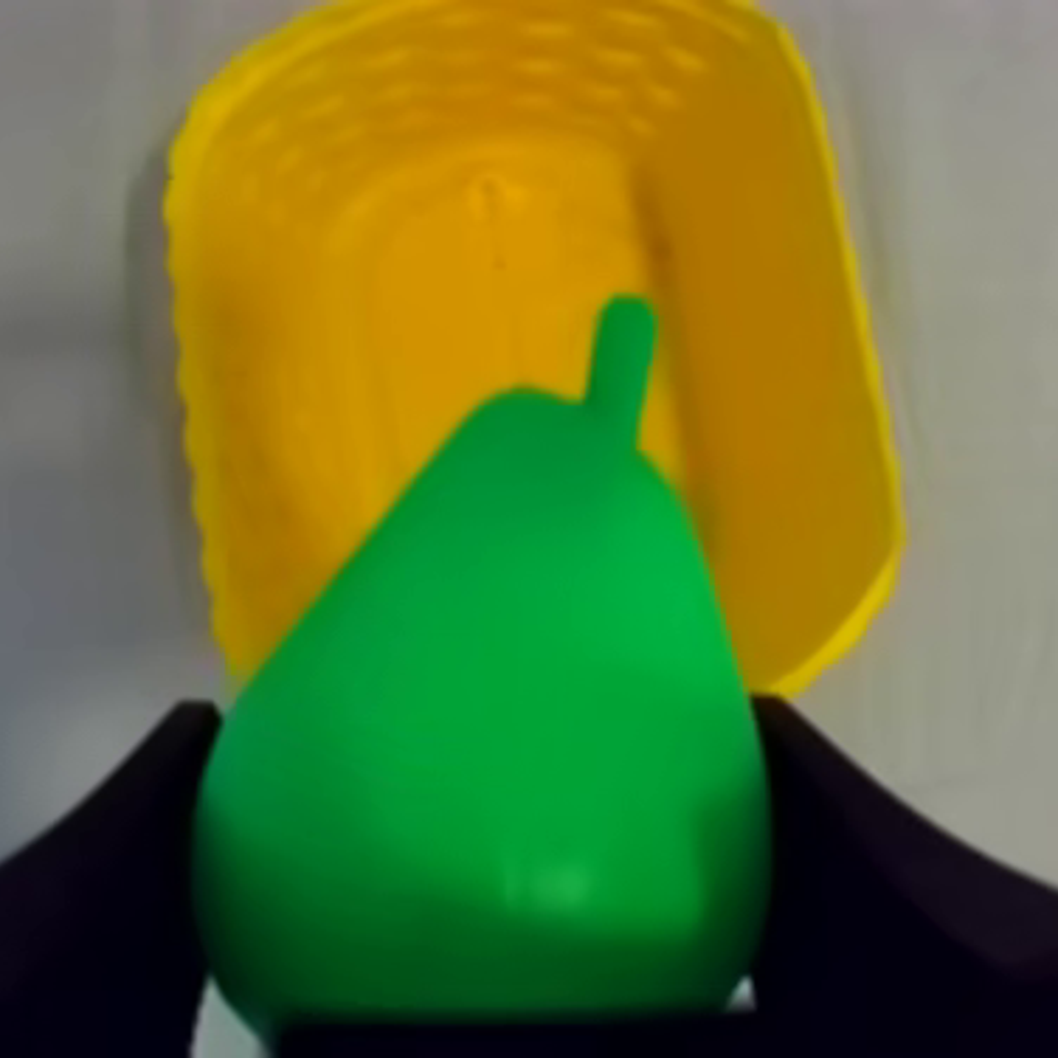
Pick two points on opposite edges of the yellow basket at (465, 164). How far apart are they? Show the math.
Physical size ≈ 19.2 cm
Edge pixels: (181, 346), (868, 346)
Size in pixels = 868 - 181 = 687 px
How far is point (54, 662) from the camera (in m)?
0.407
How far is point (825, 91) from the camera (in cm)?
40.0
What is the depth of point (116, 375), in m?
0.407
